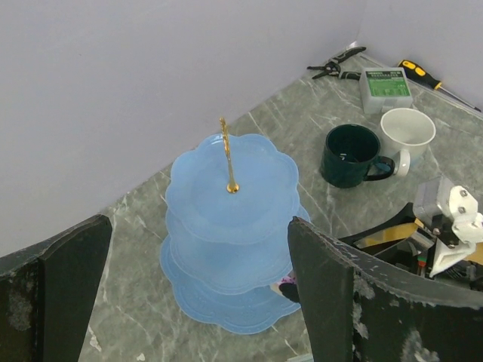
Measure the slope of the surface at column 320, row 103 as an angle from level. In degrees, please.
0
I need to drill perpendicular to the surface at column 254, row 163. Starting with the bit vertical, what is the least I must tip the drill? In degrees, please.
10
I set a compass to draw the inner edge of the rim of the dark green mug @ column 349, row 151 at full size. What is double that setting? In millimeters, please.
82
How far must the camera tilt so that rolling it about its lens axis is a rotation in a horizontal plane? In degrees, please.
34
